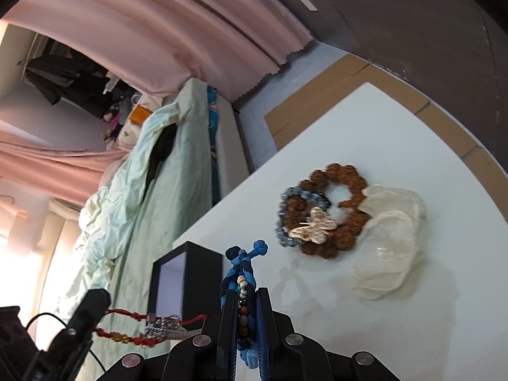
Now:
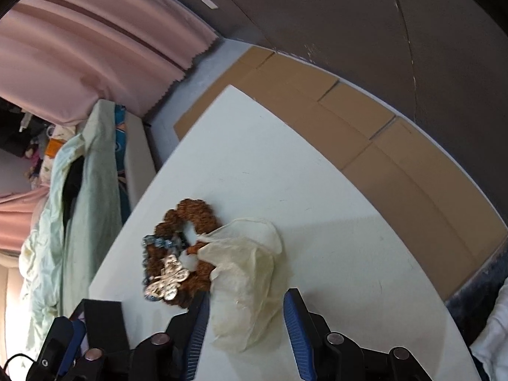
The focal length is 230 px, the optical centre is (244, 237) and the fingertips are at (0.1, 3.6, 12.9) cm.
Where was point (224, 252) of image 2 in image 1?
[391, 201]
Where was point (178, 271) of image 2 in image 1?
[326, 221]
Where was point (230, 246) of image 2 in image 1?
[400, 195]
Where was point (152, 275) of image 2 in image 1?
[289, 224]
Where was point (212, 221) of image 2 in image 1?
[364, 183]
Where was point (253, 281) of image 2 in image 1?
[414, 229]
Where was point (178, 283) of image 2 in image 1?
[326, 230]
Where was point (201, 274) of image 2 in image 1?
[352, 225]
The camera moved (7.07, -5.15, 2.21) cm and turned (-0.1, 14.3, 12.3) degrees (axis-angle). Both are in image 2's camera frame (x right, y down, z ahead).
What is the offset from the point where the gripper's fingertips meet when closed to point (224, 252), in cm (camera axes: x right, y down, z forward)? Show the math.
Same point in image 1: (391, 201)
Lens distortion: too large to triangulate
Depth by eye ≈ 14.2 cm
Right of the camera = (x - centre x) × depth / focal length = (224 - 244) × 14.2 / 230 = -1.2 cm
Down from the camera = (y - centre y) × depth / focal length = (252 - 237) × 14.2 / 230 = 0.9 cm
From the fingertips = (right, down, depth) - fingertips = (-1.2, 0.9, 14.2) - (0.1, 3.6, 12.9) = (-1.3, -2.7, 1.3) cm
Between the fingers? no
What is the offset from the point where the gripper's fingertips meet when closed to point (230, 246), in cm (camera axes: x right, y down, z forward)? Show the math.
Same point in image 1: (400, 195)
Lens distortion: too large to triangulate
Depth by eye ≈ 14.2 cm
Right of the camera = (x - centre x) × depth / focal length = (230 - 244) × 14.2 / 230 = -0.9 cm
Down from the camera = (y - centre y) × depth / focal length = (246 - 237) × 14.2 / 230 = 0.6 cm
From the fingertips = (right, down, depth) - fingertips = (-0.9, 0.6, 14.2) - (0.1, 3.6, 12.9) = (-1.0, -3.0, 1.3) cm
Between the fingers? no
